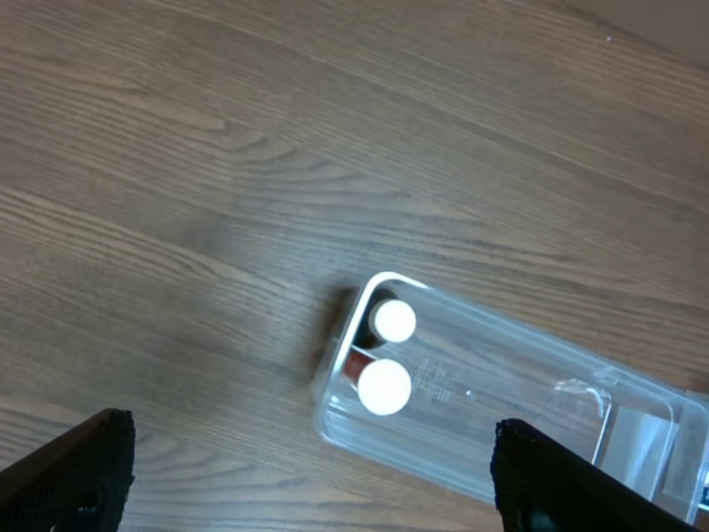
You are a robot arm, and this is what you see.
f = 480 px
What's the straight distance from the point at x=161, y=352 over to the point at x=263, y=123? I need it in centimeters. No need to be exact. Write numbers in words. Twenty-three centimetres
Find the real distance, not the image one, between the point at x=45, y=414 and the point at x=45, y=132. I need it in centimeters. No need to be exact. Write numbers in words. Twenty-four centimetres
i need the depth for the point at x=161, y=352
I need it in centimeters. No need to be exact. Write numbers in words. Forty centimetres
